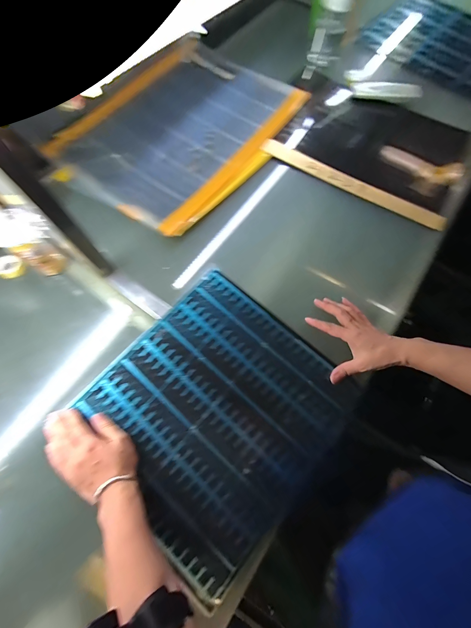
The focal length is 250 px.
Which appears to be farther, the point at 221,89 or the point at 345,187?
the point at 221,89

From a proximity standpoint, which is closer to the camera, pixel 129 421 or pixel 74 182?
pixel 129 421

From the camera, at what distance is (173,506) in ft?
1.20

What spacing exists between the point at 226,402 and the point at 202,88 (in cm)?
80.1

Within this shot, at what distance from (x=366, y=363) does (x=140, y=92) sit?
83.2cm

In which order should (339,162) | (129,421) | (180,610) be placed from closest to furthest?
(180,610)
(129,421)
(339,162)

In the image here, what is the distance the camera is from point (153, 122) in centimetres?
63.1

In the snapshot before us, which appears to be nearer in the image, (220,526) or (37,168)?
(220,526)

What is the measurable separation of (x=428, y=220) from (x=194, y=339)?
575mm

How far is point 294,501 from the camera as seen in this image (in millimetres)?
382

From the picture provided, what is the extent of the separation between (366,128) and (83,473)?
1127mm

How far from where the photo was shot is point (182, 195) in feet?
1.79

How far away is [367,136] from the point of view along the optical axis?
82.5cm

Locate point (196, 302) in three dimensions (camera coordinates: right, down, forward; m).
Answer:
(-0.072, -0.022, 0.468)

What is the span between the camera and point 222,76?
686mm

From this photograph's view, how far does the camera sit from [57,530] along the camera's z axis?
0.43 metres

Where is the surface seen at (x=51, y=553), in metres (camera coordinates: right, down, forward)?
(-0.300, 0.390, 0.410)

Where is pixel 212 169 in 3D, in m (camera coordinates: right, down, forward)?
(-0.052, -0.329, 0.573)

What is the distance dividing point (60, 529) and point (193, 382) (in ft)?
1.14

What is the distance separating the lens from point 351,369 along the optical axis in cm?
41.6

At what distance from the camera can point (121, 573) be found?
0.899 feet

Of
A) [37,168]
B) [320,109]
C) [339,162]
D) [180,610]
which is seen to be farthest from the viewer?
[339,162]

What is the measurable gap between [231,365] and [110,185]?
474 millimetres
